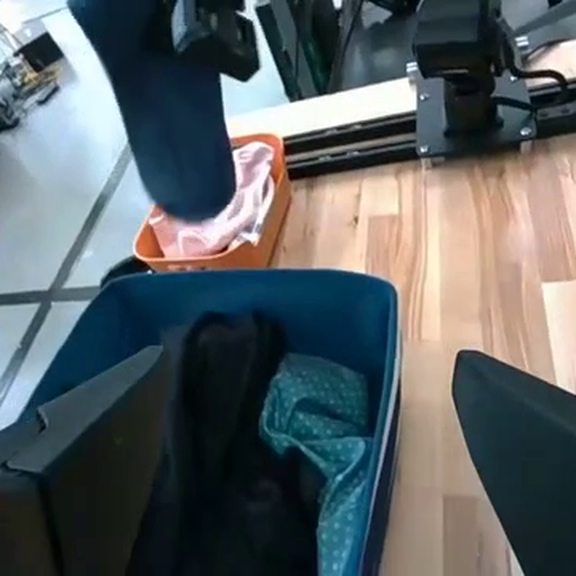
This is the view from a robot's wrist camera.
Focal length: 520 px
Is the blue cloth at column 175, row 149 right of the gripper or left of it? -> Left.
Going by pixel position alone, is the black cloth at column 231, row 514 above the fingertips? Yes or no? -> No.
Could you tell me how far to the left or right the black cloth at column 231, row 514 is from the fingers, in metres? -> Left 0.037m.
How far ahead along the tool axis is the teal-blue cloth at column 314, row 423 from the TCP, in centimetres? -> 23.7cm.
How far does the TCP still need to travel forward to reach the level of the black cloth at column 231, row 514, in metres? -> 0.179m.
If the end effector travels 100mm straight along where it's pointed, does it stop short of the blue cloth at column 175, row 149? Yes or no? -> Yes.
